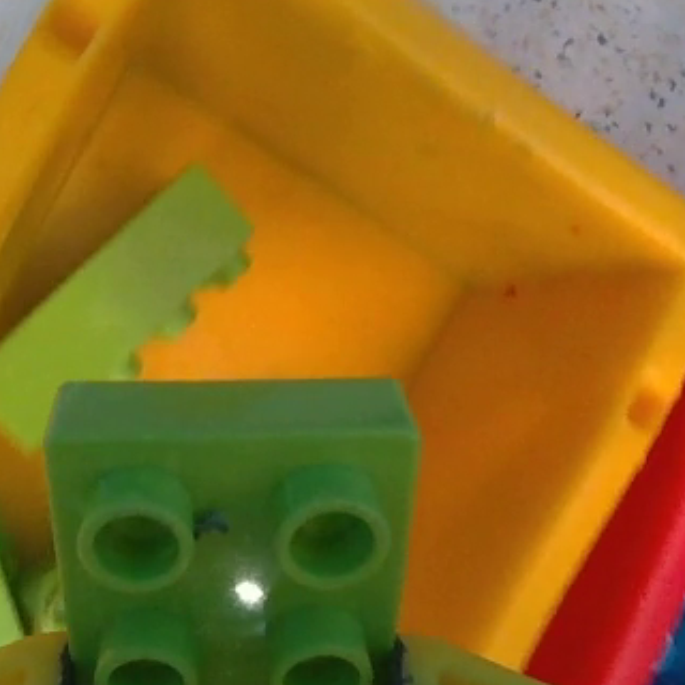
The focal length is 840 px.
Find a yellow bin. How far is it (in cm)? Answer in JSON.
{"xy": [392, 101], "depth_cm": 14.1}
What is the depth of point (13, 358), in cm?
15.9
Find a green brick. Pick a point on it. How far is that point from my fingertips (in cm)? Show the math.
Where the fingertips would meet: at (231, 683), depth ~ 9.3 cm
Green brick: at (234, 510), depth ~ 7.2 cm
Forward = object depth - fingertip depth = 7.2 - 9.3 = -2.1 cm
Right of the fingertips ~ 0.0 cm
Down from the fingertips ~ -2.3 cm
Total distance = sqrt(forward**2 + right**2 + down**2) = sqrt((-2.1)**2 + 0.0**2 + (-2.3)**2) = 3.1 cm
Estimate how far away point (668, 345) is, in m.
0.142
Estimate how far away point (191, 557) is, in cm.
7.3
